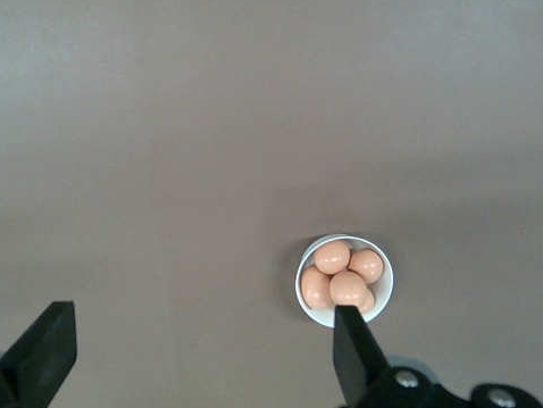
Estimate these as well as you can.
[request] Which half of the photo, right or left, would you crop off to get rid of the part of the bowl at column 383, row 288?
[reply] right
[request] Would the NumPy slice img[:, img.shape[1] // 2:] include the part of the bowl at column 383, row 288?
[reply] yes
